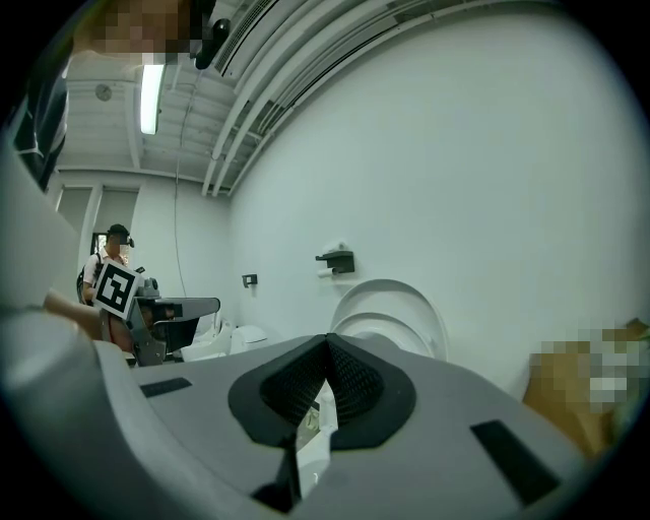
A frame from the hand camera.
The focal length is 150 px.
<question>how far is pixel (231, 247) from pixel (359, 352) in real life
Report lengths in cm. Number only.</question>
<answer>255.7</answer>
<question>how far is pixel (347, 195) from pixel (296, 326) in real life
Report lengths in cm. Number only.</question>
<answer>90.4</answer>
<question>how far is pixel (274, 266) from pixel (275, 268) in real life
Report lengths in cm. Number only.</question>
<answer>2.1</answer>
